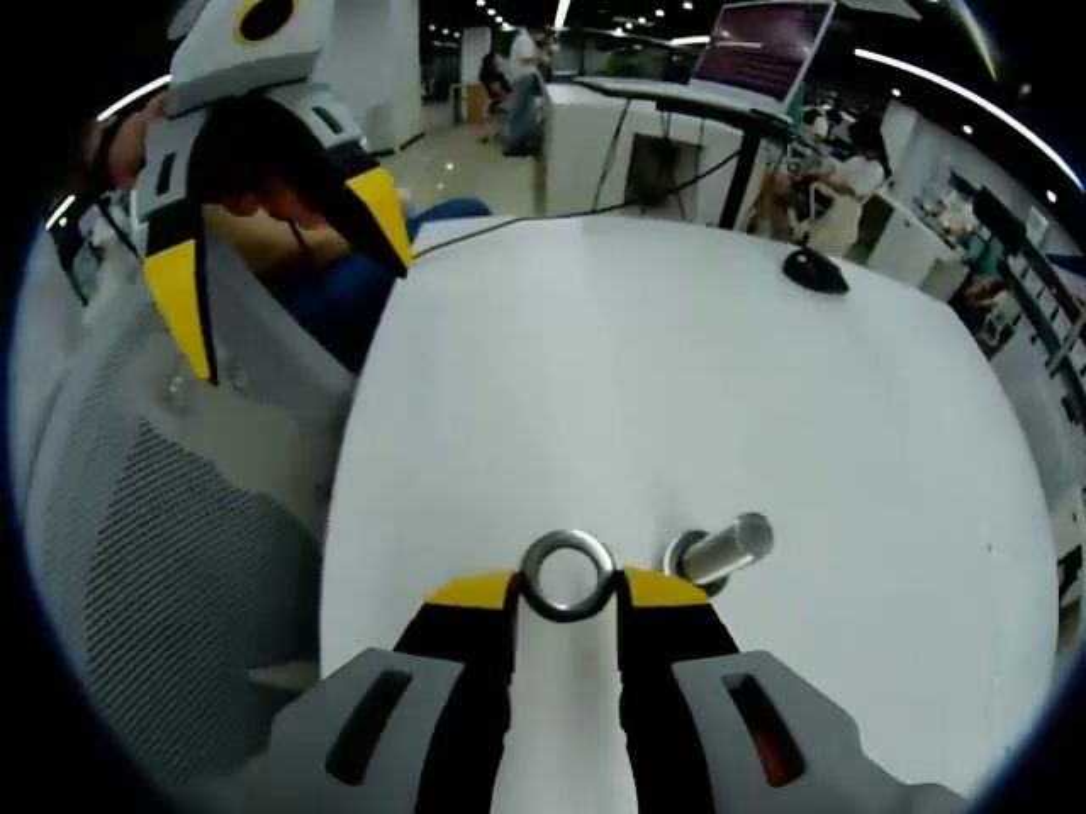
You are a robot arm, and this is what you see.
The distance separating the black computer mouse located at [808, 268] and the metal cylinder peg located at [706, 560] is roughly 15 inches.
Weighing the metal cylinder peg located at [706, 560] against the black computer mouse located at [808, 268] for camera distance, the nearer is the metal cylinder peg.
